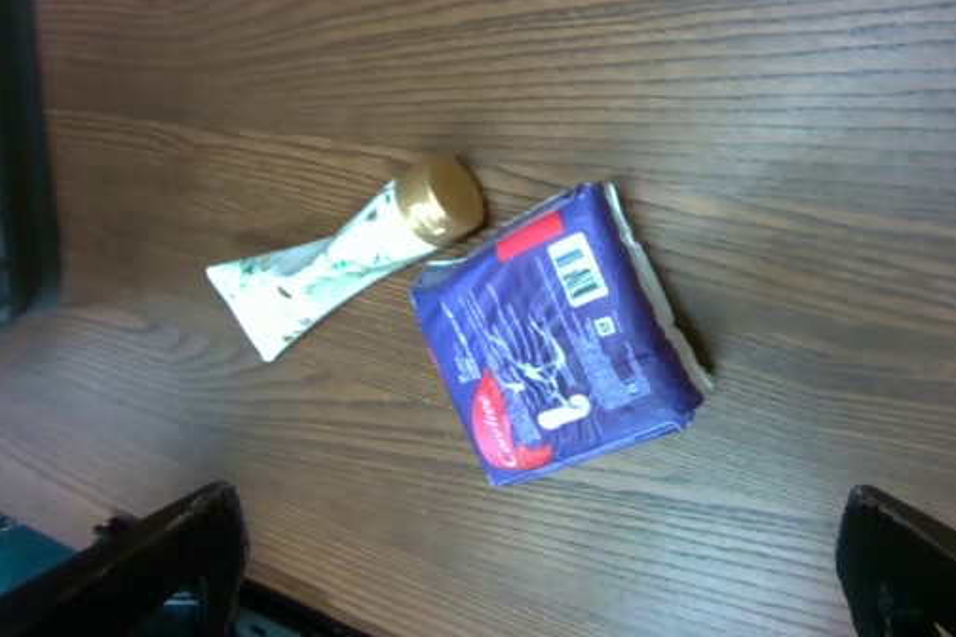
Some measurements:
(1) fingertips to the purple pack, forward component along the tool axis only? Measure in centimetres.
Solution: The axial distance from the jaws to the purple pack is 19.1 centimeters.
(2) Lateral offset direction of the purple pack relative to the TCP: left or right?
Solution: Horizontally, the purple pack is offset from the gripper to the right.
